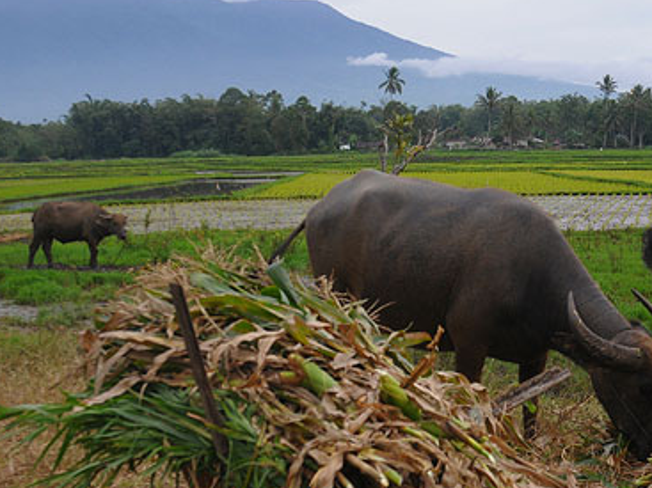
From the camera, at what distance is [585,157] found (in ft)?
186

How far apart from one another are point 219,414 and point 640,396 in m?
2.69

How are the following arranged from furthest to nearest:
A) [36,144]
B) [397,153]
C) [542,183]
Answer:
1. [36,144]
2. [542,183]
3. [397,153]

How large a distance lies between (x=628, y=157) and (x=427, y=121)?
76.9 ft

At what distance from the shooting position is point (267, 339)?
87.4 inches

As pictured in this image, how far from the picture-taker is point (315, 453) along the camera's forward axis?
75.3 inches

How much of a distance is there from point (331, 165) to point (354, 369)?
152 ft

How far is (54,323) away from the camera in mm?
8693

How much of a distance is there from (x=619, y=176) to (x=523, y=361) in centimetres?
3161

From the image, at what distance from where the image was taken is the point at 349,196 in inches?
230

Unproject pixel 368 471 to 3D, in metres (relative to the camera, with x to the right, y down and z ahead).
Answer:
(0.10, 0.55, 1.86)

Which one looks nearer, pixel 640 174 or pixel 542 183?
pixel 542 183

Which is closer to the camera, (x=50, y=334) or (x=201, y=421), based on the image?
(x=201, y=421)

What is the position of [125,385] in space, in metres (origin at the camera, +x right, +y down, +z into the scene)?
(-0.57, 0.41, 2.24)

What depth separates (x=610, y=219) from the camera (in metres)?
18.0

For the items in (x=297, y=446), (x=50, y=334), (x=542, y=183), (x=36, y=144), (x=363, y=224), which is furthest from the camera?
(x=36, y=144)

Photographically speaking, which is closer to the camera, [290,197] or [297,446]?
[297,446]

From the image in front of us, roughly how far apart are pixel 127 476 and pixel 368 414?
1.81 metres

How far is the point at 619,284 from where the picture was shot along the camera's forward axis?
973cm

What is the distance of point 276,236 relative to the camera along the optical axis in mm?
15317

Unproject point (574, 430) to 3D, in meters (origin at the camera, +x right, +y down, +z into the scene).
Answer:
(1.48, 1.11, 4.53)

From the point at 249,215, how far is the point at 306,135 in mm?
49497

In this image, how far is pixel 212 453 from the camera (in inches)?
82.9
